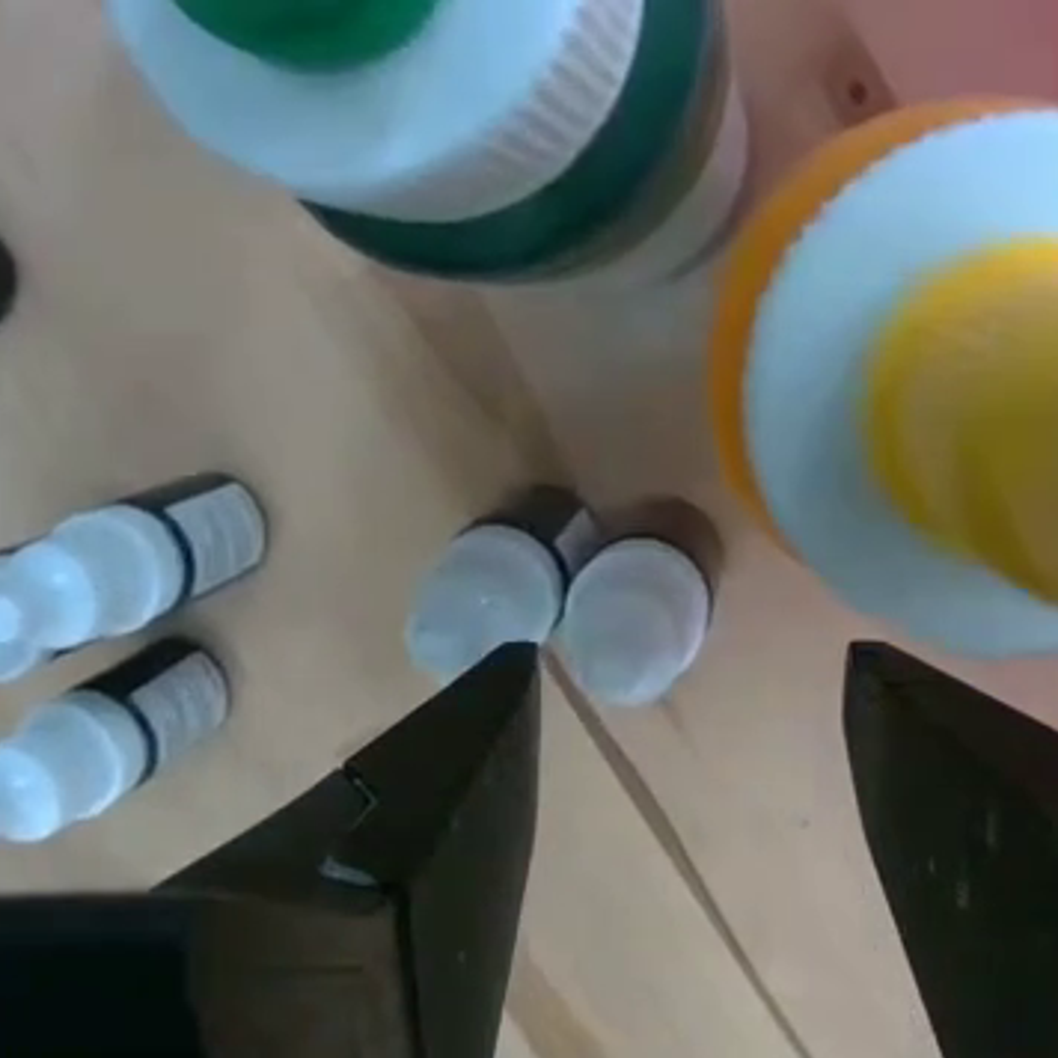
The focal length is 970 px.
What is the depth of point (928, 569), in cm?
4.7
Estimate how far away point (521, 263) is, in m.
0.073
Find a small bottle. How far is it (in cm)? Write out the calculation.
Position in the image: (105, 732)
Edge pixels: (57, 699), (114, 804)
Apparent size = sqrt((114 - 57)**2 + (804 - 699)**2) = 119 px
Actual size ~ 1.7 cm
Distance = focal length * actual size / apparent size = 970 * 1.7 / 119 = 13.9 cm
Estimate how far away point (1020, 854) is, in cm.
7.1
